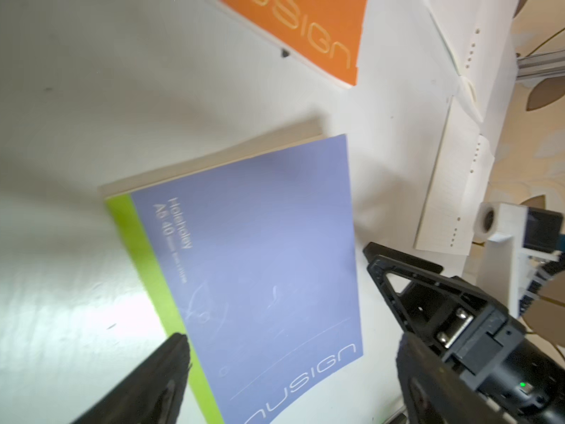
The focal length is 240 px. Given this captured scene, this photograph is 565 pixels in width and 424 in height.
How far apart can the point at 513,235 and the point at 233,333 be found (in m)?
0.242

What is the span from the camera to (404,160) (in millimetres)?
273

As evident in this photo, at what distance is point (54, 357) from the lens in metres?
0.116

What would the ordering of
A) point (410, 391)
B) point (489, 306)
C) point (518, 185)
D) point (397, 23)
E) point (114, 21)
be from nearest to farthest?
point (410, 391), point (114, 21), point (489, 306), point (397, 23), point (518, 185)

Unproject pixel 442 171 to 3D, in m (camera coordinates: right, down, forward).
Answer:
(0.240, -0.057, 0.341)

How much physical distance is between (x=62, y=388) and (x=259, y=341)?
0.113 meters

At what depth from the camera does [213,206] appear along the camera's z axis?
0.479 ft

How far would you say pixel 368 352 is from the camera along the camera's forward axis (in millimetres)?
311

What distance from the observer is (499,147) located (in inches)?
21.91

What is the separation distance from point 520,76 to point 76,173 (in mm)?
833

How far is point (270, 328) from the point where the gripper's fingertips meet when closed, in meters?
0.107

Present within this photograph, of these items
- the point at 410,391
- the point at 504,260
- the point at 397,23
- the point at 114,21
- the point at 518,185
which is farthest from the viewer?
the point at 518,185

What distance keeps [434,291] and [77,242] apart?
25.0 centimetres

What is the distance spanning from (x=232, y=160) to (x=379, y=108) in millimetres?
161

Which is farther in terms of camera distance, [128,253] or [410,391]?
[128,253]

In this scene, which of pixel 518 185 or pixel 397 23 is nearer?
pixel 397 23

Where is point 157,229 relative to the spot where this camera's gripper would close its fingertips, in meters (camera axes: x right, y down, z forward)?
(-0.072, -0.041, 0.035)

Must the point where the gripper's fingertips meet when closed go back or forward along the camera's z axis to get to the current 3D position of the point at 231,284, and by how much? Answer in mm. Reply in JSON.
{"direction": "forward", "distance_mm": 69}

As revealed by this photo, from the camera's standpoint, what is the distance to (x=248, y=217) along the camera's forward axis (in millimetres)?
161

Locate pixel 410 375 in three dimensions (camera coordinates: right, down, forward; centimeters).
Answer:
(4.6, 5.5, 8.3)

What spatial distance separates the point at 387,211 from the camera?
271 millimetres

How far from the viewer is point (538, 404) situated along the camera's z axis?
176mm

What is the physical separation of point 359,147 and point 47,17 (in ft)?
0.669

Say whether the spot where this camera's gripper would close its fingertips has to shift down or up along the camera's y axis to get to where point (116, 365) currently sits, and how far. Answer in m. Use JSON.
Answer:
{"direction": "down", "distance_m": 0.027}

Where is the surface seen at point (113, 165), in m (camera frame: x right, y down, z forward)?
(-0.078, -0.020, 0.114)

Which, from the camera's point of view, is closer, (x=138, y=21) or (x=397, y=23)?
(x=138, y=21)

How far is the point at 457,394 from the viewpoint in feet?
0.204
